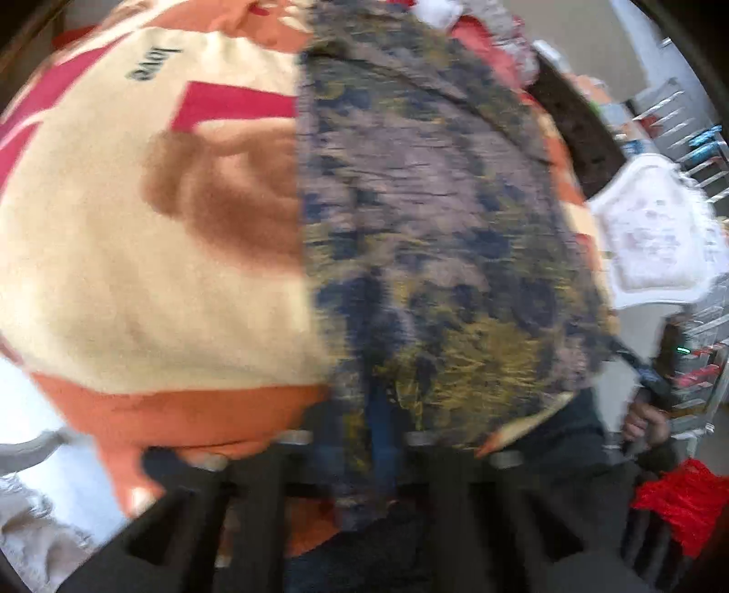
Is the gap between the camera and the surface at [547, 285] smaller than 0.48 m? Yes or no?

Yes.

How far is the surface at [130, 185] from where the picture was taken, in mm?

Roughly 78 mm.

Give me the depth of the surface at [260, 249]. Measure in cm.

Roughly 10.7 cm.

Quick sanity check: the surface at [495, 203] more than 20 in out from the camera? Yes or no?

No.

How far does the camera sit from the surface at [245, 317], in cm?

Roughly 9.8 cm.

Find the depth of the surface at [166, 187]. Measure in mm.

Roughly 87 mm.

